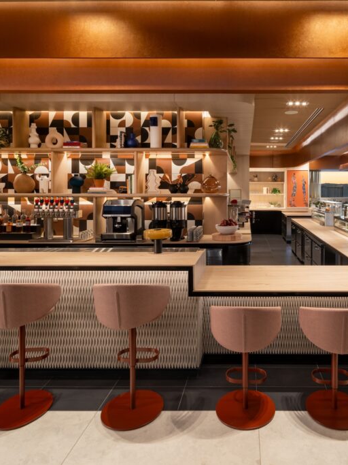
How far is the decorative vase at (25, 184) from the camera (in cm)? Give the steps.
Endpoints: (12, 183), (35, 183)
Physical size ≈ 31.9 cm
Size in pixels = 35 - 12 = 23 px
Focal length ≈ 400 px
Distance = focal length * physical size / size in pixels = 400 * 31.9 / 23 = 554.8 cm
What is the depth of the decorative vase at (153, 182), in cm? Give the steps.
Endpoints: (154, 169), (152, 193)
Physical size ≈ 33.2 cm
Size in pixels = sqrt((154 - 152)^2 + (193 - 169)^2) = 24 px
Distance = focal length * physical size / size in pixels = 400 * 33.2 / 24 = 553.3 cm
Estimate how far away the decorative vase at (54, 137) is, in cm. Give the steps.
Endpoints: (53, 127), (53, 148)
Physical size ≈ 28.9 cm
Size in pixels = 148 - 127 = 21 px
Distance = focal length * physical size / size in pixels = 400 * 28.9 / 21 = 550.5 cm
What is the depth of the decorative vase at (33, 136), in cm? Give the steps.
Endpoints: (31, 123), (37, 148)
Physical size ≈ 35.3 cm
Size in pixels = sqrt((37 - 31)^2 + (148 - 123)^2) = 26 px
Distance = focal length * physical size / size in pixels = 400 * 35.3 / 26 = 543.1 cm
